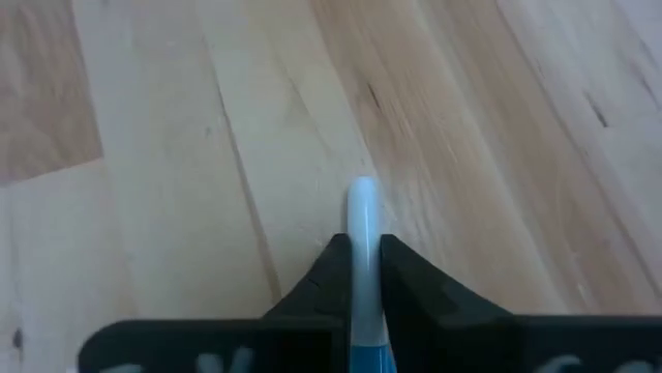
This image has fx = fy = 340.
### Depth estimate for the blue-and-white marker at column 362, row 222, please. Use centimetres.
9.5

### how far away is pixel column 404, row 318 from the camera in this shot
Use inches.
2.9

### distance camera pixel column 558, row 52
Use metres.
0.119

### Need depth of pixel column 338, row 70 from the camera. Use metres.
0.108

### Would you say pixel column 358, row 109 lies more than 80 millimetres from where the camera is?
yes

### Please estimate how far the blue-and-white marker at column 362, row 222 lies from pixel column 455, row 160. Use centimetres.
3.7

